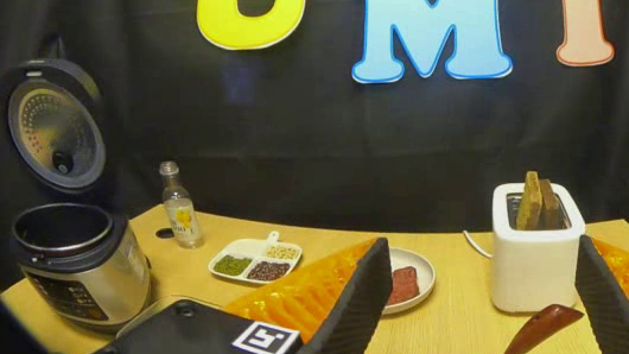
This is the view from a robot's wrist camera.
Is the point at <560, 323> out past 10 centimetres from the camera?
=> yes
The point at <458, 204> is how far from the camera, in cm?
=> 90.2 centimetres
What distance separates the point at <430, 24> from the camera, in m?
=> 0.780 metres
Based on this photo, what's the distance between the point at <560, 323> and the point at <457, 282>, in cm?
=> 37.8 centimetres
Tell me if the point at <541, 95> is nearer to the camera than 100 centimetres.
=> yes
